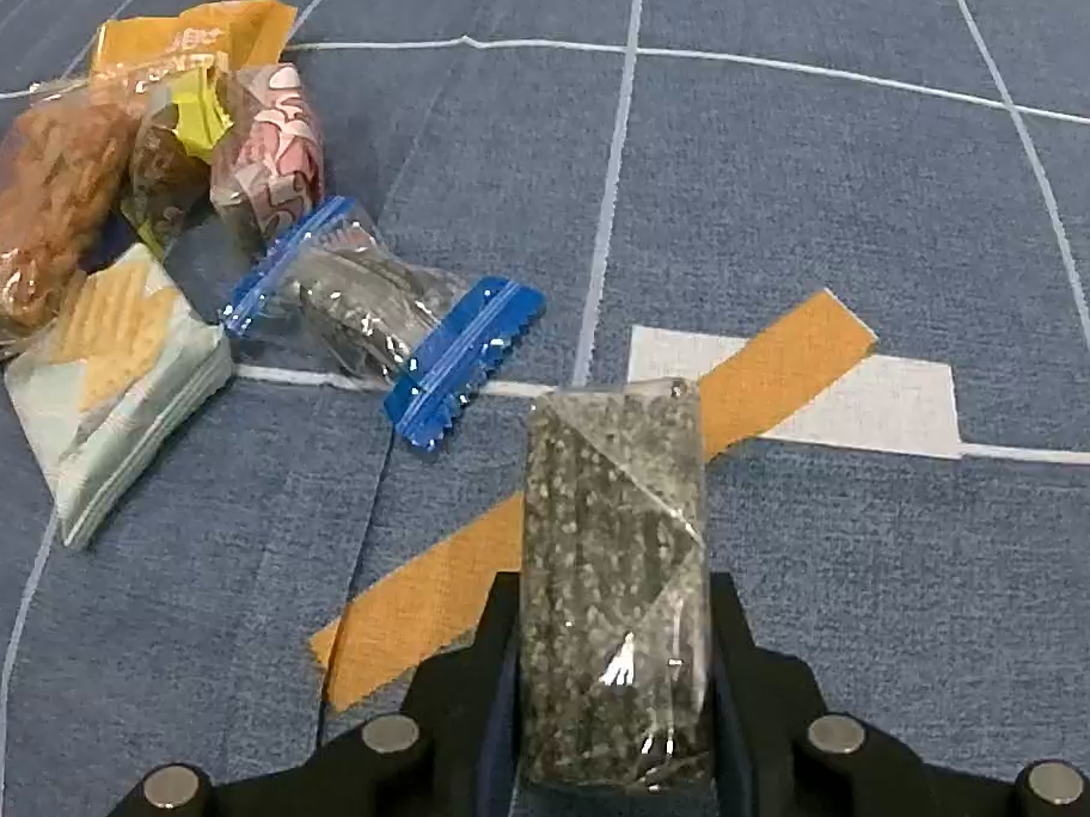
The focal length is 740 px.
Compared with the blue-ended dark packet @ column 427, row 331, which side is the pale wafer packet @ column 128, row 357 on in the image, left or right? Left
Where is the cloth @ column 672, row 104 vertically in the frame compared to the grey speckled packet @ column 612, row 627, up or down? Up
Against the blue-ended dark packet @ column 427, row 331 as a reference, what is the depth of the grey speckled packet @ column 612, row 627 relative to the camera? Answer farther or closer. Closer
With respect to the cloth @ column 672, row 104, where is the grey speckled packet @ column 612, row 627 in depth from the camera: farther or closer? Closer
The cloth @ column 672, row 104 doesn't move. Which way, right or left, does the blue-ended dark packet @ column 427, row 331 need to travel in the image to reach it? Right
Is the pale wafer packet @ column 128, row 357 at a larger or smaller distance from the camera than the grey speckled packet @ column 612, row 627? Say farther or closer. Farther
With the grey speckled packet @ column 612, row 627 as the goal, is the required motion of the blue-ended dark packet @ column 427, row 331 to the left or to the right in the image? Right
